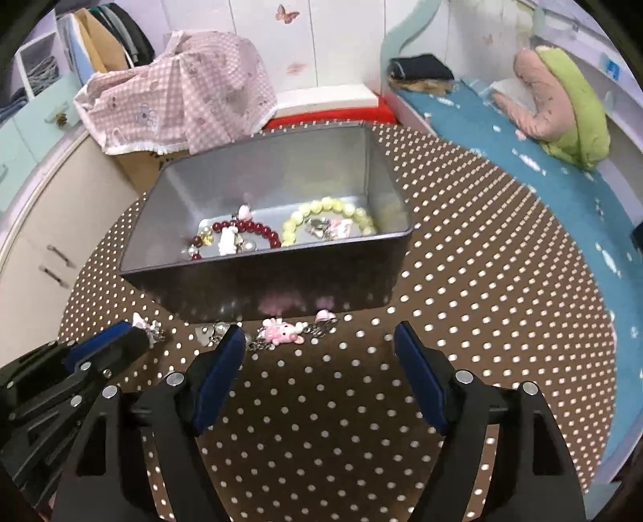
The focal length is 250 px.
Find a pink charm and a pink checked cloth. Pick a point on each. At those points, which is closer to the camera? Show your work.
Pink charm: at (277, 332), depth ≈ 14.1 cm
Pink checked cloth: at (206, 93), depth ≈ 58.8 cm
Comparison: 14.1 < 58.8
Closer to the camera: pink charm
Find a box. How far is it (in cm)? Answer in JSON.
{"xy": [282, 169], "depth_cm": 15.9}
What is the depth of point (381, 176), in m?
0.128
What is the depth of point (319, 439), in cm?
11.0
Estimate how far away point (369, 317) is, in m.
0.145
